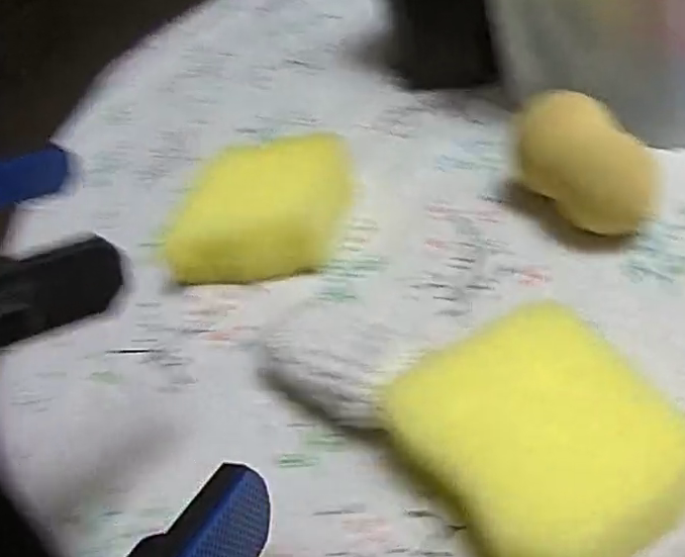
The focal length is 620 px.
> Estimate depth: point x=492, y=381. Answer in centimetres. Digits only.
14.2
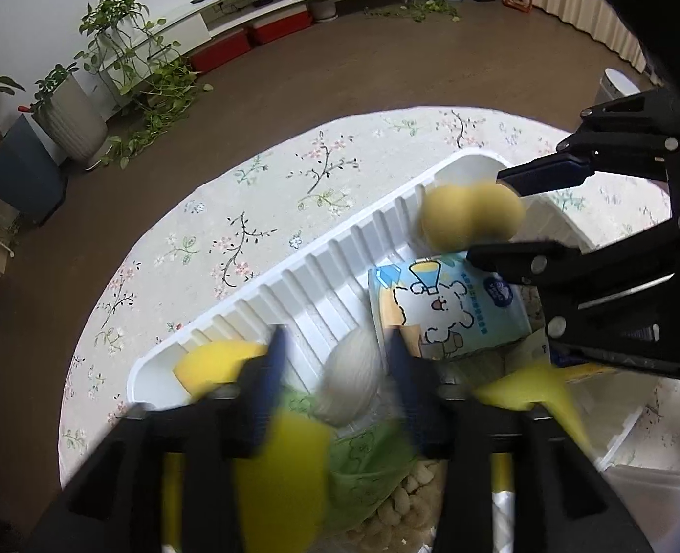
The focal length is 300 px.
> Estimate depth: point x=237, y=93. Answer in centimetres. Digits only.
107.3
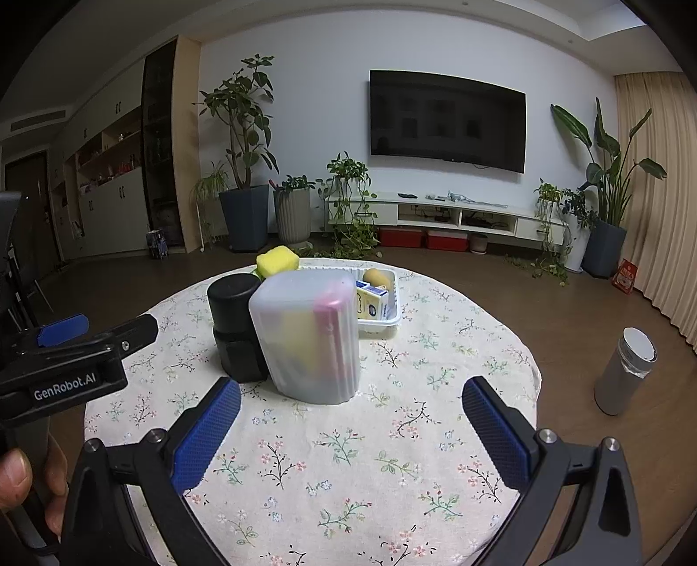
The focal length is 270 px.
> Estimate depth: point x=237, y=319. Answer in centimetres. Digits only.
28.2
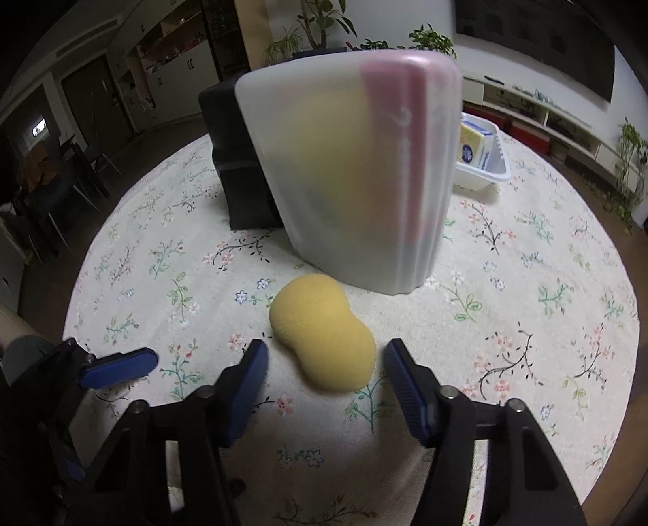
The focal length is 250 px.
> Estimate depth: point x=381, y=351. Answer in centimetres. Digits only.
12.5
